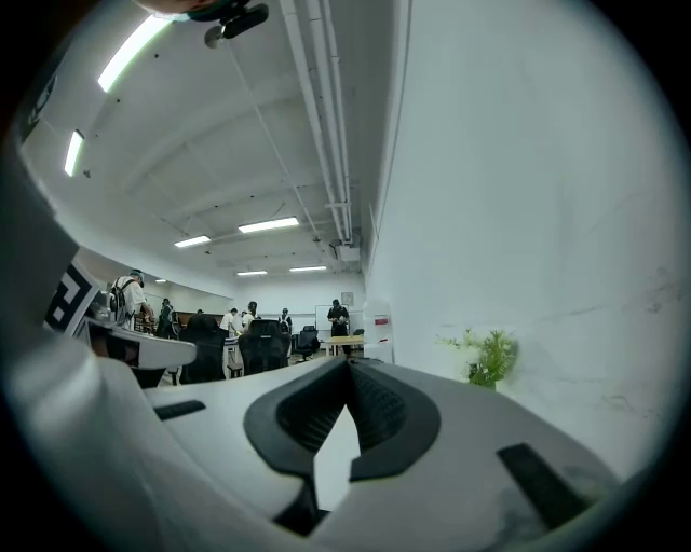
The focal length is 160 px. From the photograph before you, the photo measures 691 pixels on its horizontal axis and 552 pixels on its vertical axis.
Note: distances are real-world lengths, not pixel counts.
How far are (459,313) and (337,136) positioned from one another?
1.755 metres

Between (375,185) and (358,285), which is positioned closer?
(375,185)

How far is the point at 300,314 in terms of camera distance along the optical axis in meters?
5.673

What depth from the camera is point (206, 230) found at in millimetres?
3828

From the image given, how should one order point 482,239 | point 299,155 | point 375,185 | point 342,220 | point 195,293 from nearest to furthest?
point 482,239, point 375,185, point 299,155, point 342,220, point 195,293

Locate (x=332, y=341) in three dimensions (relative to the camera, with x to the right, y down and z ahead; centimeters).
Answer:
(-29.3, 136.4, 313.3)

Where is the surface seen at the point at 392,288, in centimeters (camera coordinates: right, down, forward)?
(45.0, 14.2, 155.0)

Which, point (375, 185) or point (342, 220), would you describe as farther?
point (342, 220)

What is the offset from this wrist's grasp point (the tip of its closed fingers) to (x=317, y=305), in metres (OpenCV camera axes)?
(-1.033, 1.105, 5.690)

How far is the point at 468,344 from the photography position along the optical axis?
0.970ft

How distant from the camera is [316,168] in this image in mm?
2607

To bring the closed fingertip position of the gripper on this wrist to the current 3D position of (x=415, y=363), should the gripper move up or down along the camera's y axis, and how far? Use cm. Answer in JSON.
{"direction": "down", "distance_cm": 53.0}

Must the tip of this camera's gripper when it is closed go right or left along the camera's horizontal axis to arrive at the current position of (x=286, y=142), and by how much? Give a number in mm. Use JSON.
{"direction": "left", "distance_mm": 947}

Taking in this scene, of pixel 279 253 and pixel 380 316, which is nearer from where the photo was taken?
pixel 380 316

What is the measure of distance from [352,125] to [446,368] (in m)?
2.835

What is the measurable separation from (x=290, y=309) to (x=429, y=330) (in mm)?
5675

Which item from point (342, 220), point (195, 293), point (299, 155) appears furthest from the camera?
point (195, 293)

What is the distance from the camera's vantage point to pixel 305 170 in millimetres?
2629

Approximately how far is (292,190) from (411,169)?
9.619ft

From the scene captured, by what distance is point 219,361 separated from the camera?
1.428 meters

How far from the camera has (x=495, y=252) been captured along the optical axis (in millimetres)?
311

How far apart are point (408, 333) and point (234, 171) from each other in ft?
12.174

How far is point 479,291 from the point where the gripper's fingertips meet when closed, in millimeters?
467

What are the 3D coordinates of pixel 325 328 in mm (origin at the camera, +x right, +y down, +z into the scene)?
(-746, 1938, 5580)

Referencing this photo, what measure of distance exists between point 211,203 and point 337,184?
126.45 inches

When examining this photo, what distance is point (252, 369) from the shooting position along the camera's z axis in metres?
1.422

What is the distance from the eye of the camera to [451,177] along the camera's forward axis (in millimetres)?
433
